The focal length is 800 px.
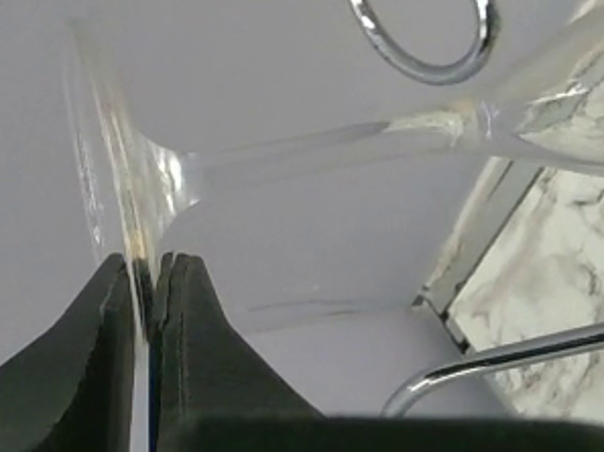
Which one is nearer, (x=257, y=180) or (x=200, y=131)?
(x=200, y=131)

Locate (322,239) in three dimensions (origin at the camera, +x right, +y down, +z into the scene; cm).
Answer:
(1.3, 0.9, 59.4)

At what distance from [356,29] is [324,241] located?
7.36 inches

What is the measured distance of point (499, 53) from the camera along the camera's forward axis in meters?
0.53

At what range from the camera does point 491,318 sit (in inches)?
24.51

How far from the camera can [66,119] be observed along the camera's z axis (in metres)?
0.41

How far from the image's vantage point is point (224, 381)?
88 millimetres

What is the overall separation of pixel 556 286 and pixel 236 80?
0.27 m

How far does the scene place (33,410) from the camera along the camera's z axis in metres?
0.08

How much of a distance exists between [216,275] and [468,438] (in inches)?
21.23

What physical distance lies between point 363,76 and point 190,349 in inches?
16.03

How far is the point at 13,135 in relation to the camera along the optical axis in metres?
0.40

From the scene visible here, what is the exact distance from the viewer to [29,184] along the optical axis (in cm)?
42.8

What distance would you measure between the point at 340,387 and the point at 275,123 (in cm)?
24.0

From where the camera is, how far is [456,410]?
651 mm

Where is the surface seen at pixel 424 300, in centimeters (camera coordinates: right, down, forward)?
(10.1, 6.2, 70.6)

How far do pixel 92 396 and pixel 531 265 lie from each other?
530mm

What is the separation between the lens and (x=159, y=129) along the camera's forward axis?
44.4 centimetres

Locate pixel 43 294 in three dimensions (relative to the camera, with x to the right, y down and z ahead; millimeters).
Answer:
(-166, 44, 498)
